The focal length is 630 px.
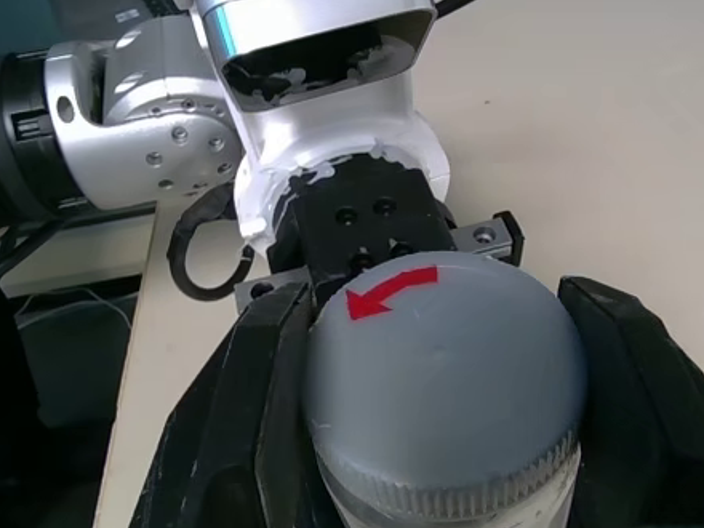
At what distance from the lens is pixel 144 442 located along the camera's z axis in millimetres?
286

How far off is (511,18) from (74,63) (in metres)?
0.460

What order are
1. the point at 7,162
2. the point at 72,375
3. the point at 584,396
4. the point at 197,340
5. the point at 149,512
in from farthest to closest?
the point at 72,375
the point at 197,340
the point at 7,162
the point at 584,396
the point at 149,512

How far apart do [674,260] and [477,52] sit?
273 millimetres

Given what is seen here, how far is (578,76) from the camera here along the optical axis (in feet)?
1.529

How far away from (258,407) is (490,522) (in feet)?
0.136

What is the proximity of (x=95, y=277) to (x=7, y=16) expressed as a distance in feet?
1.429

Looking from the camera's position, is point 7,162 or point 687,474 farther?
point 7,162

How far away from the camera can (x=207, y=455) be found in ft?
0.263

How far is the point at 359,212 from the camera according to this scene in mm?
160

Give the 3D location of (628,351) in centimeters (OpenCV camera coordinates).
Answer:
(4.1, 1.3, 9.1)

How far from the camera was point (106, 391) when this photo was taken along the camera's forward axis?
1002 mm

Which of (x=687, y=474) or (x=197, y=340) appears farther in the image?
(x=197, y=340)

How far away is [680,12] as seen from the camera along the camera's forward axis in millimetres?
519

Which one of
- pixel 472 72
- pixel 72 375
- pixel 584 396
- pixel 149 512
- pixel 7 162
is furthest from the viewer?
pixel 72 375

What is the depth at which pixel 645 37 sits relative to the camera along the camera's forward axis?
495 mm

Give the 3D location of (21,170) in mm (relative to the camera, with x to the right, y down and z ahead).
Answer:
(-96, -27, 188)

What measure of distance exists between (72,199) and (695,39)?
18.92 inches

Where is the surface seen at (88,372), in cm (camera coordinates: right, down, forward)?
(-42.2, 17.4, 103.3)

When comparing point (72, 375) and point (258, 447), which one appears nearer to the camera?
point (258, 447)

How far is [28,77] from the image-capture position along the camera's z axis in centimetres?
18.7

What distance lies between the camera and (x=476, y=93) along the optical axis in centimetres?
46.8

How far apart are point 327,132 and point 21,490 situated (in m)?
0.906
